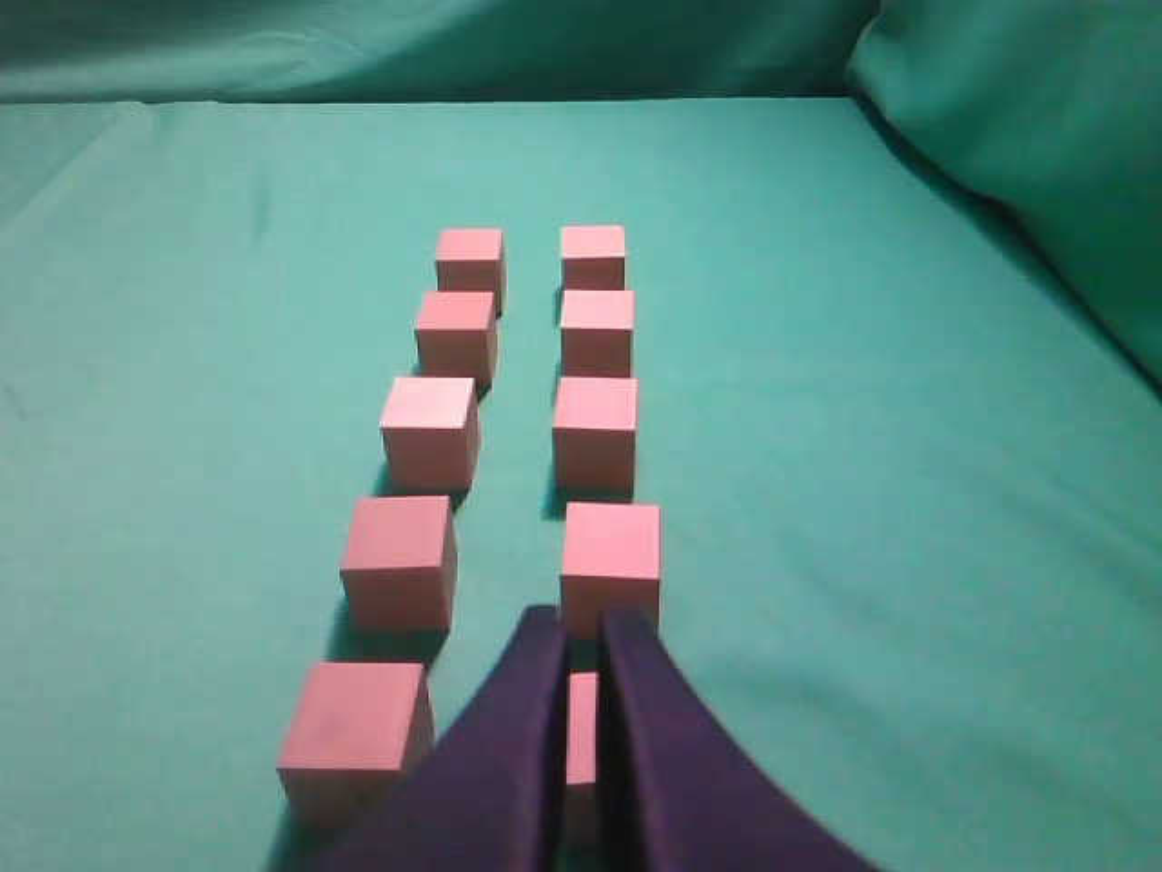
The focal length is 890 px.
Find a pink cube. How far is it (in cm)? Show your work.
Location: (610, 567)
Edge pixels: (561, 570), (659, 570)
Span in pixels = 659 - 561 = 98 px
Physical span ~ 2.9 cm
Distance = focal length * physical span / span in pixels = 890 * 2.9 / 98 = 26.3 cm
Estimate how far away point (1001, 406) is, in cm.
37.6
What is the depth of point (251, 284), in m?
0.460
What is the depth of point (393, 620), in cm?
27.7
